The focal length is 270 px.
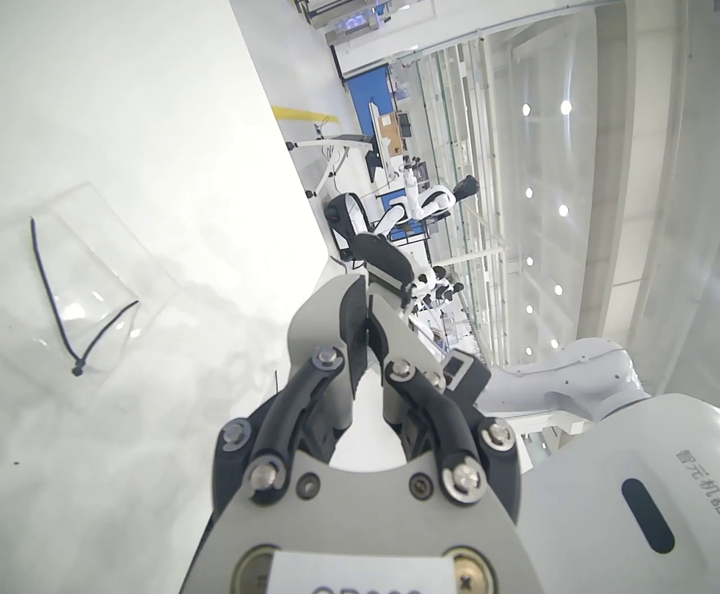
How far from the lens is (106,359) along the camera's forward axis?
184mm

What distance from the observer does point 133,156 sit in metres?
0.234

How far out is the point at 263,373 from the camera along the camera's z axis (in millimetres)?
354

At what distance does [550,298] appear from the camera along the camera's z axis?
5.152m

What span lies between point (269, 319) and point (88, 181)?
9.75 inches

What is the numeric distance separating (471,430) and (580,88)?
5.145m

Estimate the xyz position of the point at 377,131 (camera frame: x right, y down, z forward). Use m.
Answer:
(0.076, -1.231, 1.975)

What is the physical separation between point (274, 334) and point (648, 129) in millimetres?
4454

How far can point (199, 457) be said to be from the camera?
23.5 cm

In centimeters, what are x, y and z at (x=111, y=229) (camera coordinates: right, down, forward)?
(-20.6, -5.5, 20.6)

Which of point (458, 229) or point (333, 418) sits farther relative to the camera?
point (458, 229)

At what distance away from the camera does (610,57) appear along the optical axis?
2.767m

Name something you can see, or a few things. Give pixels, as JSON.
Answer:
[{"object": "looped zip tie", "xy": [78, 370]}, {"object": "clear plastic bag", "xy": [85, 270]}]

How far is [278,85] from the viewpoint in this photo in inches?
91.33

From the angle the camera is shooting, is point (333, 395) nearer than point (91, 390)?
Yes

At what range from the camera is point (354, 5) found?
3622mm

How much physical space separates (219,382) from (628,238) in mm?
4868

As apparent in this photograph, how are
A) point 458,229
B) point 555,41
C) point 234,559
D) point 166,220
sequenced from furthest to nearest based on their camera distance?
point 458,229, point 555,41, point 166,220, point 234,559
